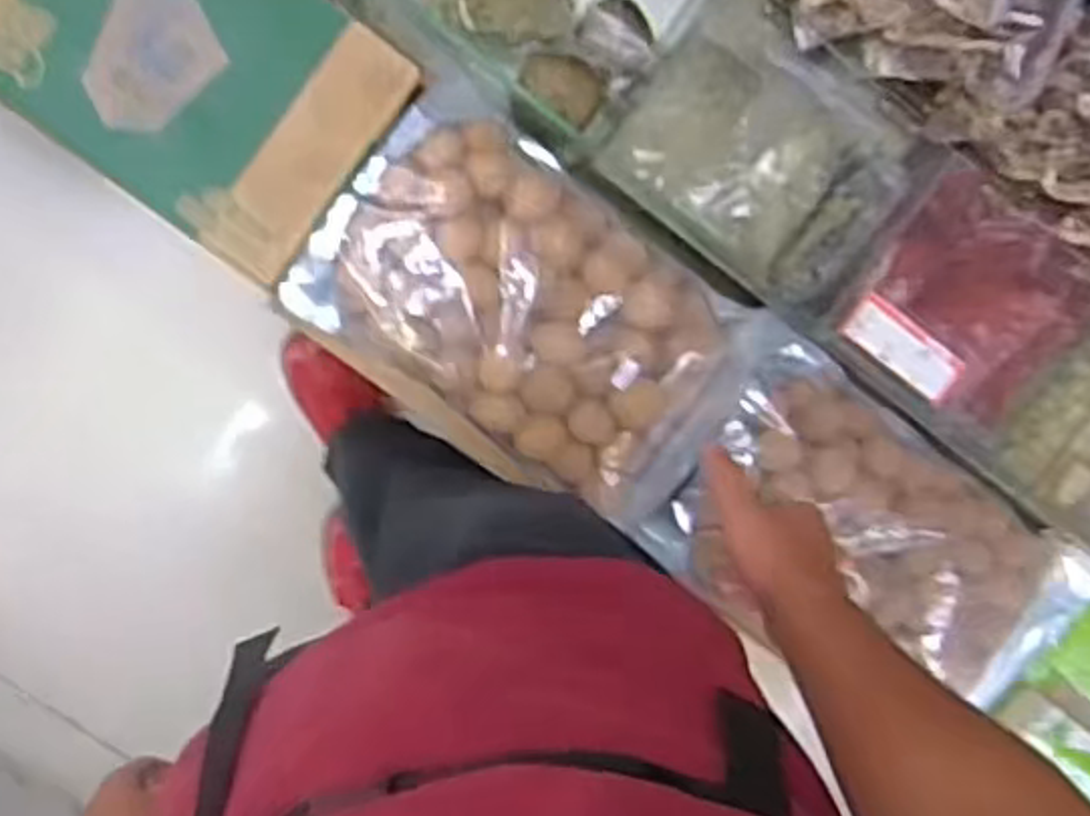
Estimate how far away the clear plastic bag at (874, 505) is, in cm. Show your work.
Endpoints: (683, 409), (1020, 677)
True size ≈ 31.8 cm
Size in the image = sqrt((1020 - 683)^2 + (677 - 409)^2) = 431 px
Focal length ≈ 1150 px
Depth = focal length * true size / size in the image = 1150 * 31.8 / 431 = 84.8 cm
